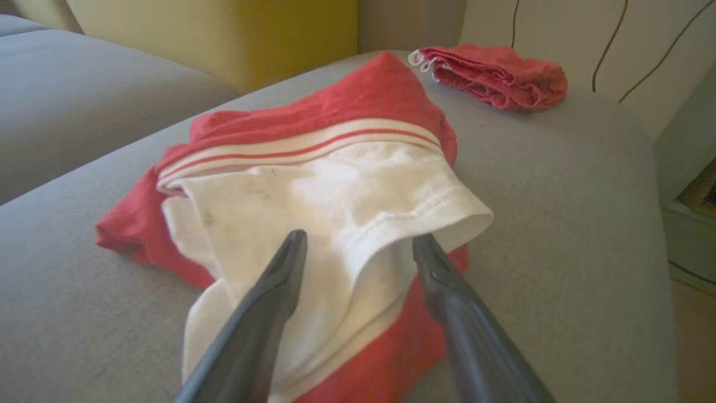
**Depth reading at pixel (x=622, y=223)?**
about 21.8 cm

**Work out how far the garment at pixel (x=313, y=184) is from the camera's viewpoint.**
about 12.9 cm

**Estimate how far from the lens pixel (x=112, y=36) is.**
about 77.2 cm

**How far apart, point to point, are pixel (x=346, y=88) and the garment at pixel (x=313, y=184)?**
about 6.9 cm

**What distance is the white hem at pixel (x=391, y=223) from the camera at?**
about 10.2 cm

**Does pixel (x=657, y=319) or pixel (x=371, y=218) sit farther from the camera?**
pixel (x=657, y=319)

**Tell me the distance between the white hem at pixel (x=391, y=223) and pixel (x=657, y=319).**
about 20.0 cm

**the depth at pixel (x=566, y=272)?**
about 17.7 cm

